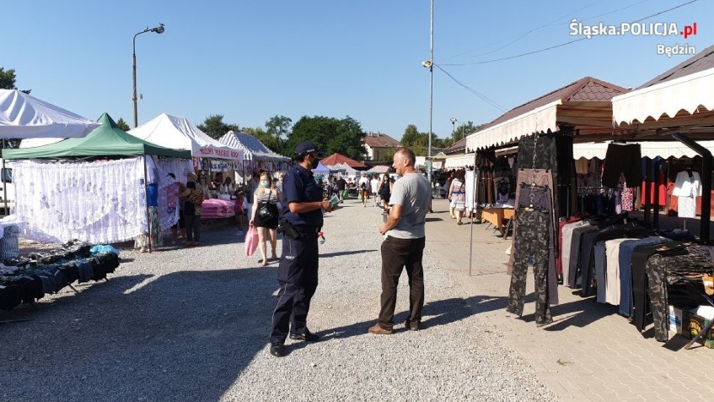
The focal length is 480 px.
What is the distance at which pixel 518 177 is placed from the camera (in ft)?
18.0

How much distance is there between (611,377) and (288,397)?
8.36 ft

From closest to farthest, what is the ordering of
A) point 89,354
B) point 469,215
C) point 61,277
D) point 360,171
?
point 89,354 → point 61,277 → point 469,215 → point 360,171

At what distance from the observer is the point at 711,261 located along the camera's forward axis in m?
4.51

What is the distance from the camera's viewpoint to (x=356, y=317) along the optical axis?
18.4 feet

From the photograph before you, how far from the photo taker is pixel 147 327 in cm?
531

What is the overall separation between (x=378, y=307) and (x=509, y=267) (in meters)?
1.66

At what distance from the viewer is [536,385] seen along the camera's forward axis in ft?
12.2

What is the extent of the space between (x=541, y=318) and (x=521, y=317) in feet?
1.34

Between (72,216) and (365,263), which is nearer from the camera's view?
(365,263)

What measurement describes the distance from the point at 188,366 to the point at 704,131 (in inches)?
286

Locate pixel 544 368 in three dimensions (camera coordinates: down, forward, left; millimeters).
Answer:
(1404, 4031, -1578)

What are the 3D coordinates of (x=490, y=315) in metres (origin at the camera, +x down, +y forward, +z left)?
(1.33, 5.60, -1.55)

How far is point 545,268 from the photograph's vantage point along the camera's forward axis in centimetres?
504

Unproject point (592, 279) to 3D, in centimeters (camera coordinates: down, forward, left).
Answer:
(91, 555, -272)

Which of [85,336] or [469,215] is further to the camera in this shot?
[469,215]

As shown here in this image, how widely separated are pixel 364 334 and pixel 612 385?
2294 millimetres

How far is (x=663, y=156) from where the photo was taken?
41.8 ft

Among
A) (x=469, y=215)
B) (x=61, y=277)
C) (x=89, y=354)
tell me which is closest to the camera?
(x=89, y=354)

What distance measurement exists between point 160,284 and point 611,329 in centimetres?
616

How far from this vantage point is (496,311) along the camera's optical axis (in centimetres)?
577

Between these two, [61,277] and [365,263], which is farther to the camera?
[365,263]

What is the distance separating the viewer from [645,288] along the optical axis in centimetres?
457
